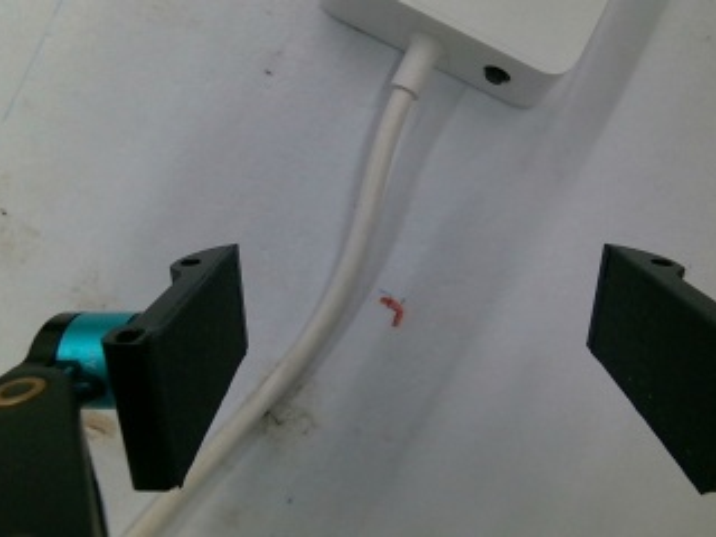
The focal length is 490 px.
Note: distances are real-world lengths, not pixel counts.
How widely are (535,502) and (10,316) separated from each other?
195 millimetres

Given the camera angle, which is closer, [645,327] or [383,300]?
[645,327]

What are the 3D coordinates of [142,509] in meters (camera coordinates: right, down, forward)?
(-0.075, 0.084, 0.171)

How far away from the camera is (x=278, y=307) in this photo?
0.170m

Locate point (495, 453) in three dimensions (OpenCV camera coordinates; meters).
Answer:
(0.048, 0.065, 0.168)

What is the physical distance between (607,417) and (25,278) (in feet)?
0.688

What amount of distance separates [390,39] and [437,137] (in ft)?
0.119

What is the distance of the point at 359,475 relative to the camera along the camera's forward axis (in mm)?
169

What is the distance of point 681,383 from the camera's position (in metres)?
0.079

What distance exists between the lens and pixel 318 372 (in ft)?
0.557

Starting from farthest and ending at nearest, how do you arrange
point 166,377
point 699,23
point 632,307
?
point 699,23 → point 632,307 → point 166,377

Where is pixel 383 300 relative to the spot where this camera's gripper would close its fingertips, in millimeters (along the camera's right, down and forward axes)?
(-5, 4, 56)

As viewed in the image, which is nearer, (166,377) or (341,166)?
(166,377)

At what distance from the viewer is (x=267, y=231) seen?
0.171 metres

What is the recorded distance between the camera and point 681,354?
7.9cm

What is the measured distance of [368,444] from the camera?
169 mm

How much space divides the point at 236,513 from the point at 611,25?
21.7cm

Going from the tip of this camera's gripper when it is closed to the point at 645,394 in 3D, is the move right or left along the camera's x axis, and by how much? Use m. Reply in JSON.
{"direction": "right", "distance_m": 0.040}

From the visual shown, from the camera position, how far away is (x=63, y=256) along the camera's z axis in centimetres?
17.2

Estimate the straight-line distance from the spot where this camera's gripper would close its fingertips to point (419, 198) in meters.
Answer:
0.065

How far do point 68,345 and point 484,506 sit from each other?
0.479 ft

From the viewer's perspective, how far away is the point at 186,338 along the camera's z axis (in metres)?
0.081

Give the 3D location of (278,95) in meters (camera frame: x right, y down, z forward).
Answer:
(-0.028, -0.061, 0.171)

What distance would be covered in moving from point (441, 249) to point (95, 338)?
116mm

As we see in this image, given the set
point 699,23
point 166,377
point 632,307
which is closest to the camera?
point 166,377

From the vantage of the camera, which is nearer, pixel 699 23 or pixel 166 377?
pixel 166 377

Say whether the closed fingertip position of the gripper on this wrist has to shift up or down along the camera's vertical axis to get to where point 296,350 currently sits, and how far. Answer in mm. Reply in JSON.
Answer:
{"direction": "down", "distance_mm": 20}
